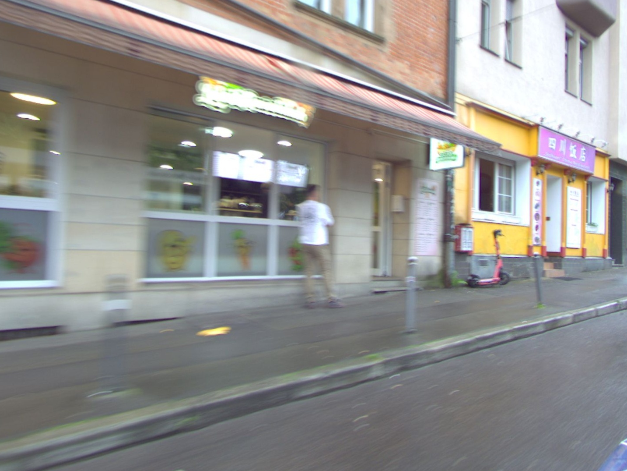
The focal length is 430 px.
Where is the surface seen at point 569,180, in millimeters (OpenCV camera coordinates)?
(7355, -1515, 12967)

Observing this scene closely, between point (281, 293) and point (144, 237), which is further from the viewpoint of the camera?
point (281, 293)

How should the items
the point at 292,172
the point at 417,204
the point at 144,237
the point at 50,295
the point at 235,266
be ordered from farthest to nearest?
the point at 292,172, the point at 417,204, the point at 235,266, the point at 144,237, the point at 50,295

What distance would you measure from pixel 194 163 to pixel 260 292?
16.1 ft

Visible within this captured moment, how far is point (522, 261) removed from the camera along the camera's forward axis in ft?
36.9

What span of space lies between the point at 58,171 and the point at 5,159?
12.0 ft

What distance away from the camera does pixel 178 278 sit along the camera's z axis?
5.97 metres

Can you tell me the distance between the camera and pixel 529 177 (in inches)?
457

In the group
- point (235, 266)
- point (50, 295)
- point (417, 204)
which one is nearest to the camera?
point (50, 295)

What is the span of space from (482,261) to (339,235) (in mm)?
4206

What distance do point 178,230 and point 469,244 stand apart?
6.32 m

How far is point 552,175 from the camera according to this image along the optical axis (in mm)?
12900

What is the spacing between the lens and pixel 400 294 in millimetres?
7823

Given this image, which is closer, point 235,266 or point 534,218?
point 235,266

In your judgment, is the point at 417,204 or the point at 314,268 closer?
the point at 314,268

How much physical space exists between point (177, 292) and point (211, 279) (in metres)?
0.70

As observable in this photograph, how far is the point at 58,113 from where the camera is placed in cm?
495

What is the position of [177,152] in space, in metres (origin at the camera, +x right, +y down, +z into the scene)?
(-3.07, -1.80, 9.58)

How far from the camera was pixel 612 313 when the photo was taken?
7.98 meters

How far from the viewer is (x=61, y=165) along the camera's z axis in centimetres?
498

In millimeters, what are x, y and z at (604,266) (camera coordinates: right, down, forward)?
(9169, 944, 14372)

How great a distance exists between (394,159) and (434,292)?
266 cm

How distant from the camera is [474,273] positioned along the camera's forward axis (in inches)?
378
